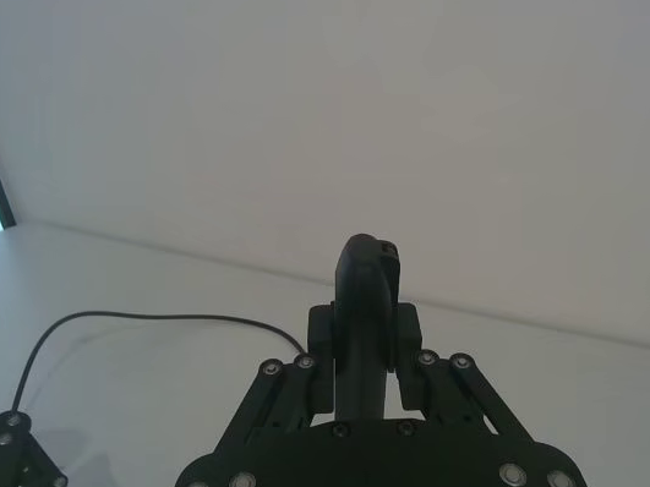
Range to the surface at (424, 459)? I'd estimate 10.5 cm.
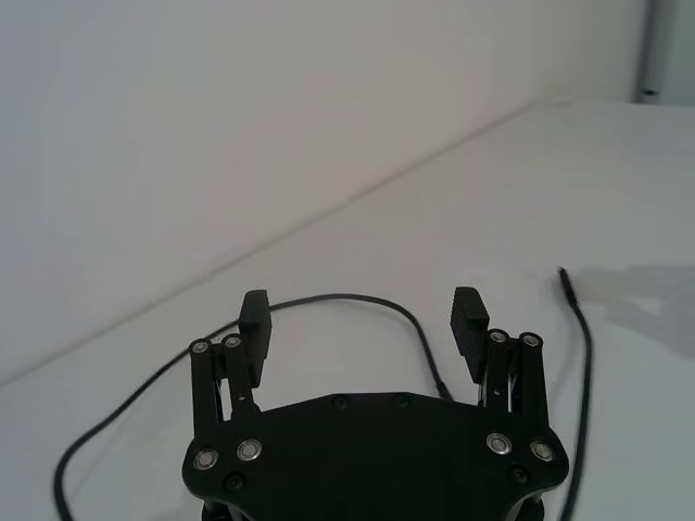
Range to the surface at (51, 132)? I'd estimate 35.8 cm.
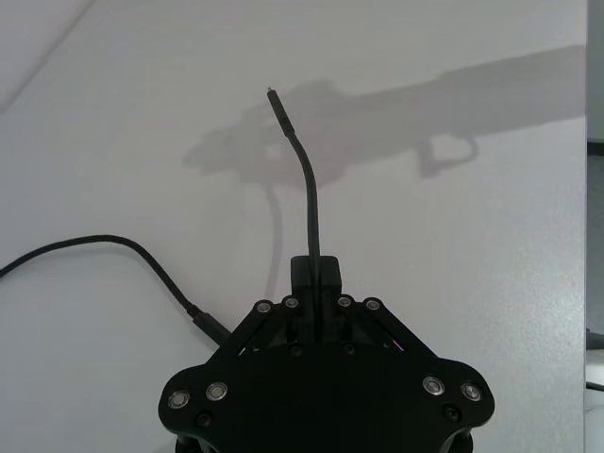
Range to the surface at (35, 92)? I'd estimate 35.9 cm.
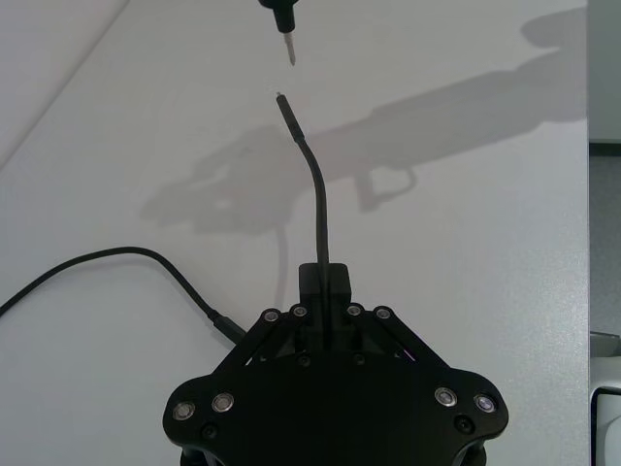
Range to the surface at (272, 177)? I'd estimate 28.7 cm.
